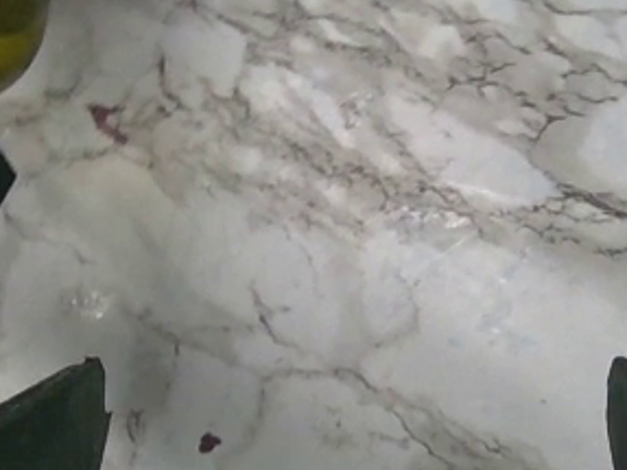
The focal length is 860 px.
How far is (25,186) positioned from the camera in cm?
39.3

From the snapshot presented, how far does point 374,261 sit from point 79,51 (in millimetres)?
171

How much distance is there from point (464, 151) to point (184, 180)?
0.119 metres

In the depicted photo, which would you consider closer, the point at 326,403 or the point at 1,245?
the point at 326,403

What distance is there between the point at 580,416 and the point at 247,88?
0.189 meters

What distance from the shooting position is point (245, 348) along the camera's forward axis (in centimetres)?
34.3

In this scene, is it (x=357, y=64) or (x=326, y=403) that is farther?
(x=357, y=64)

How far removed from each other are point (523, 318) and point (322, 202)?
0.303ft

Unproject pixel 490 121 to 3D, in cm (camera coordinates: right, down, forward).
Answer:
(6.9, -4.4, 32.9)

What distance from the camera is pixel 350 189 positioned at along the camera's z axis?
0.342 metres

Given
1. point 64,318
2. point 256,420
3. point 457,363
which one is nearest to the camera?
point 457,363

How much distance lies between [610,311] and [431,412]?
7.5 cm

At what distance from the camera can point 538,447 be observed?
29.8cm

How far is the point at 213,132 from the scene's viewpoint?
0.368 metres

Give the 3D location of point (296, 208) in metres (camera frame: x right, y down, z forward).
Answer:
(-0.006, -0.010, 0.348)

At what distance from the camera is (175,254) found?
36.1 cm

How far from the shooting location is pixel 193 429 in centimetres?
34.3

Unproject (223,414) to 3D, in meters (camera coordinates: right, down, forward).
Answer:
(-0.035, 0.071, 0.340)

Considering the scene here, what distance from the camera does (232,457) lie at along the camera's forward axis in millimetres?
335

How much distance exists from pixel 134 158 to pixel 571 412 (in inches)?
8.25

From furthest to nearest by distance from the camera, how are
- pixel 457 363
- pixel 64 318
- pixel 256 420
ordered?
pixel 64 318 → pixel 256 420 → pixel 457 363

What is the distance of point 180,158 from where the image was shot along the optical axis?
370 mm

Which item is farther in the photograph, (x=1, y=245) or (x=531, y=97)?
(x=1, y=245)
